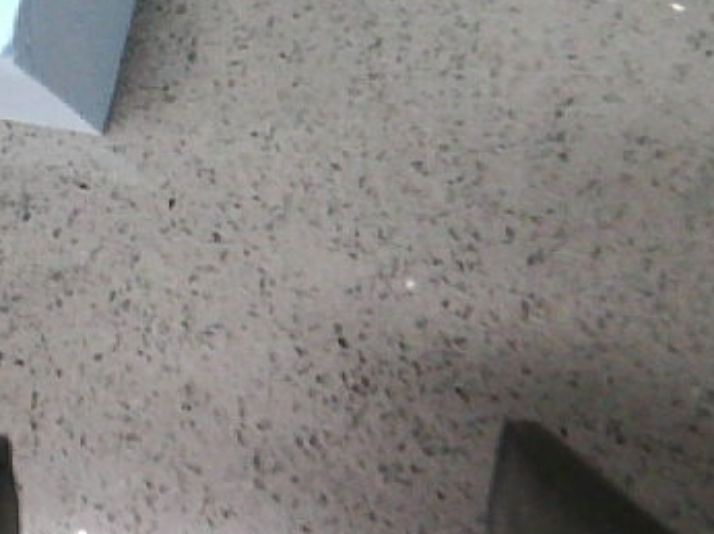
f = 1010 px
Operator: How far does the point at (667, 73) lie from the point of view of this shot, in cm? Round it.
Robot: ~27 cm.
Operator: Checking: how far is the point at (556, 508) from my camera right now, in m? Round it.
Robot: ~0.10 m.
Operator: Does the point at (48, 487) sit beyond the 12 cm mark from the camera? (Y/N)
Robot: Y.
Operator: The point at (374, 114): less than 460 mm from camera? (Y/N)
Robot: Y.
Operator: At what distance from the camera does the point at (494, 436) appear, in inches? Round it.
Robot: ~10 in.
